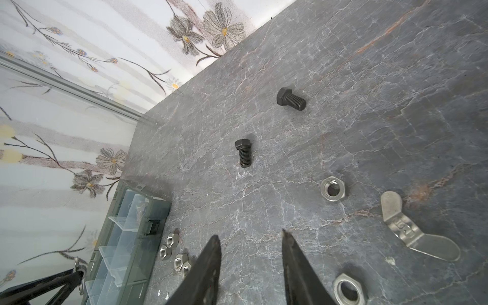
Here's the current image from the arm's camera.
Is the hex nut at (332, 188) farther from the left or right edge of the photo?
Left.
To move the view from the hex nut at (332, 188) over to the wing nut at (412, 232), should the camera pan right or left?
Right.
